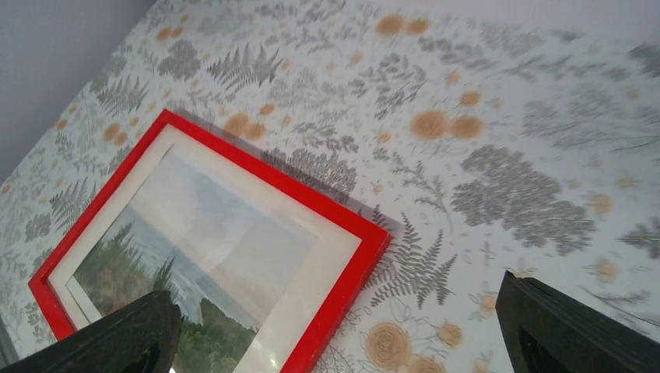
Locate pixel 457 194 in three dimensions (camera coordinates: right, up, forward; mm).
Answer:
(128, -5, 340)

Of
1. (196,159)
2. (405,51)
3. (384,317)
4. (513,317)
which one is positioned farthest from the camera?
(196,159)

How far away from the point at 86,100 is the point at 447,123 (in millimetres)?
733

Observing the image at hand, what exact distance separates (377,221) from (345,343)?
126 millimetres

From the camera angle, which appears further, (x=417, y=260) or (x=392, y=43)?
(x=392, y=43)

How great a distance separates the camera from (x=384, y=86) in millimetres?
429

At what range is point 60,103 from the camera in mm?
738

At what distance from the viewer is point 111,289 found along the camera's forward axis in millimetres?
453

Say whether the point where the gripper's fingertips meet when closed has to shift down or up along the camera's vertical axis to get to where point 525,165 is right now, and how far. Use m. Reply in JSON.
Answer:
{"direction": "up", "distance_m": 0.058}

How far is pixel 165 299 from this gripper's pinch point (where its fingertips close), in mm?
48

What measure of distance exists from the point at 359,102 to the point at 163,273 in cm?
33.7

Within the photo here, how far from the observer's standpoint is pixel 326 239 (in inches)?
14.44

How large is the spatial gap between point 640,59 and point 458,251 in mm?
263

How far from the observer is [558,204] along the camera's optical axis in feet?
0.994

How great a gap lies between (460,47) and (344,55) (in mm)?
157

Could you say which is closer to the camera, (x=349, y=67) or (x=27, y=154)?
(x=349, y=67)

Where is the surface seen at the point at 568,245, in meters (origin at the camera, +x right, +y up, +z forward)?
(0.206, -0.048, 0.287)

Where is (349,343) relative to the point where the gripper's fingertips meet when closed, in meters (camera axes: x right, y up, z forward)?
(0.016, -0.114, 0.225)

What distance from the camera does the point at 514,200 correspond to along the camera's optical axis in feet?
1.042

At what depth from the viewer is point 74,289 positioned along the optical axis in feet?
1.563

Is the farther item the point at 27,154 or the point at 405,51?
the point at 27,154

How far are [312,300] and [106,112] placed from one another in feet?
1.919

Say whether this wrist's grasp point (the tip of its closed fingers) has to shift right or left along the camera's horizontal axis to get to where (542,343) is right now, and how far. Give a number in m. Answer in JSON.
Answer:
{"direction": "right", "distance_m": 0.050}

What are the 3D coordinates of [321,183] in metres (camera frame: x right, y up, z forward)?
(-0.012, 0.008, 0.405)

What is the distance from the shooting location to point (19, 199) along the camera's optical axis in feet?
2.087

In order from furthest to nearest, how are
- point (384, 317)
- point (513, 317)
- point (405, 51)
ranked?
point (405, 51), point (384, 317), point (513, 317)

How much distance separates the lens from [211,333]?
0.373 m
